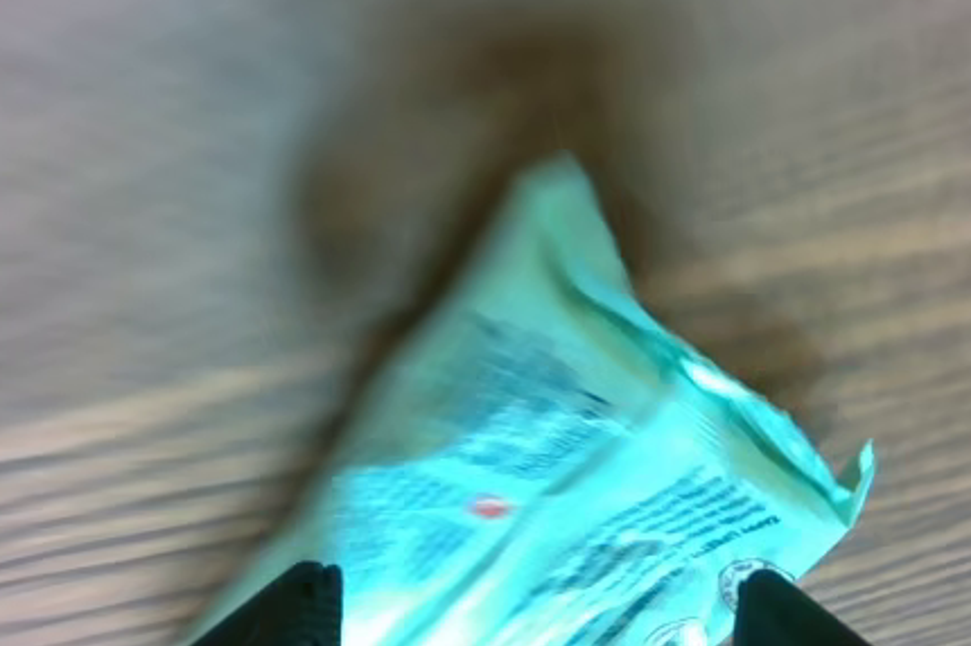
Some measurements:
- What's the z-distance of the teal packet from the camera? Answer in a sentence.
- The range from the camera to the teal packet is 4.8 in.
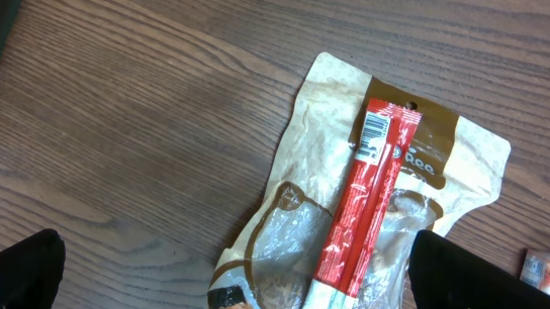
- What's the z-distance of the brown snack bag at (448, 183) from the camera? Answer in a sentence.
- The range from the camera to the brown snack bag at (448, 183) is 8.8 in.
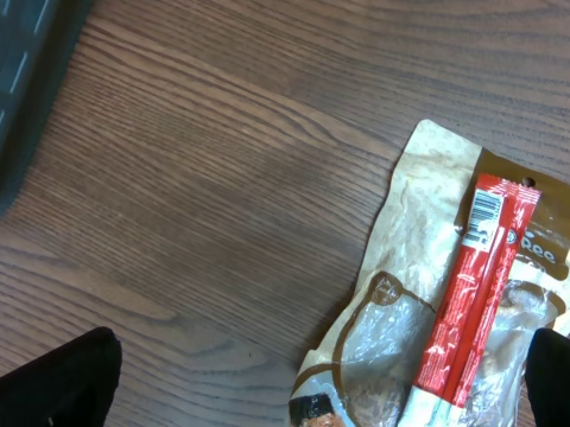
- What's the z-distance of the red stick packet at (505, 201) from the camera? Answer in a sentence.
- The range from the camera to the red stick packet is 8.4 in.
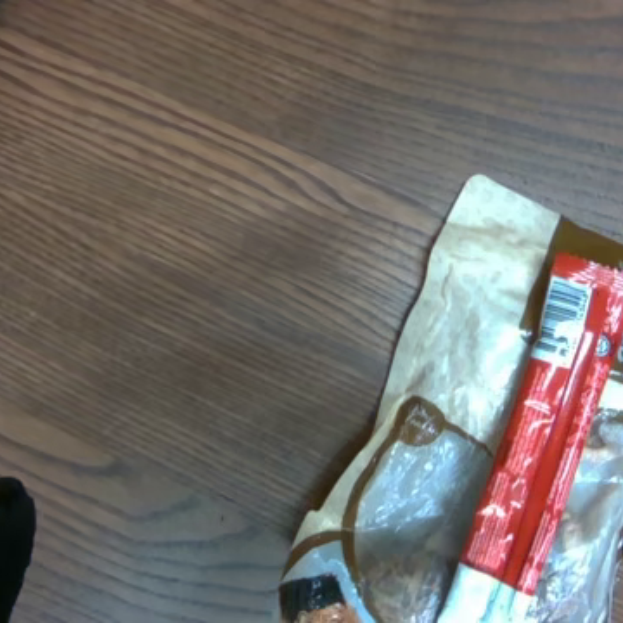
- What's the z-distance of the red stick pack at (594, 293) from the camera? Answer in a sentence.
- The range from the camera to the red stick pack is 8.4 in.
